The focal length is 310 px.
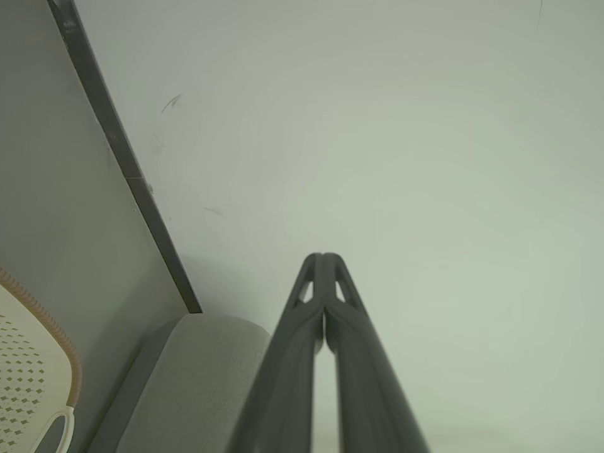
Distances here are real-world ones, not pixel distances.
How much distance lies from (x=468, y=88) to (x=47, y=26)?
1.692 ft

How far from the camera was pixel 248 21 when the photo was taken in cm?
35.8

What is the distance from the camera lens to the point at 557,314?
482 mm

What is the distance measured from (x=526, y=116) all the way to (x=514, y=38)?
85mm

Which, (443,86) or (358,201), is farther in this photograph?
(358,201)

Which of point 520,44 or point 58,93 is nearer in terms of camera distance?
point 520,44

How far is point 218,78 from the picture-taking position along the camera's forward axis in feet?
1.273

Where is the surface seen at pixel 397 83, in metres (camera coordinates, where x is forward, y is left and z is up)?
(0.346, -0.110, 0.165)

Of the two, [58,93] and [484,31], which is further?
[58,93]

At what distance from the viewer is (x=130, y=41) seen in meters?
0.395

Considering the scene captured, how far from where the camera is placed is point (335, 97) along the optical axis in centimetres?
36.7

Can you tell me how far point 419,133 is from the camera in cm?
36.4

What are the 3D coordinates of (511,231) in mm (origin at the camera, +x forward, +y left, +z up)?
(392, -290, -7)

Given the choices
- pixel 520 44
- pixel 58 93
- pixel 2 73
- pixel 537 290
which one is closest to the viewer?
pixel 520 44

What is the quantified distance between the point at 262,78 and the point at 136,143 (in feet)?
0.723

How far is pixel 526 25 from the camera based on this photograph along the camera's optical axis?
0.982 ft

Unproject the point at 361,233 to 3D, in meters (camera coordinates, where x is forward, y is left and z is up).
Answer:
(0.442, -0.088, -0.011)

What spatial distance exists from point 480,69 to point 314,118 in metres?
0.195

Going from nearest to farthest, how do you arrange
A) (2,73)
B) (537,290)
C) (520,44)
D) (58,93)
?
(520,44)
(2,73)
(58,93)
(537,290)

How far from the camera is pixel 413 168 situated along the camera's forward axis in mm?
384

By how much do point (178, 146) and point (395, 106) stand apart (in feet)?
0.981

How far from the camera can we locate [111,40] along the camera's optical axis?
399 millimetres

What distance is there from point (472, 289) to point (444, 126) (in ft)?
0.889
